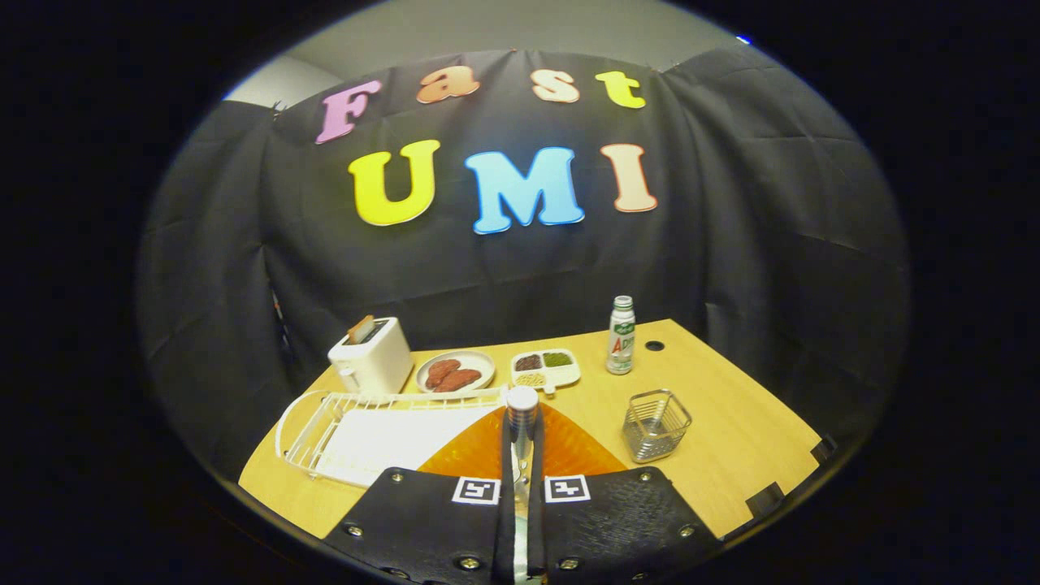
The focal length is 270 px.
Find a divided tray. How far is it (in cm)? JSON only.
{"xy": [546, 368], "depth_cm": 57.8}
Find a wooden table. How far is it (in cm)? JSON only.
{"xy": [731, 431], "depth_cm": 28.5}
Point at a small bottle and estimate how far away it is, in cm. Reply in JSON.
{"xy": [621, 337], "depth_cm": 50.5}
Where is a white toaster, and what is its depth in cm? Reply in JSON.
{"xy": [371, 357], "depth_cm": 46.1}
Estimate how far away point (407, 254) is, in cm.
74.2
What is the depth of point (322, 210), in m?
0.646
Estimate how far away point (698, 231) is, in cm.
85.2
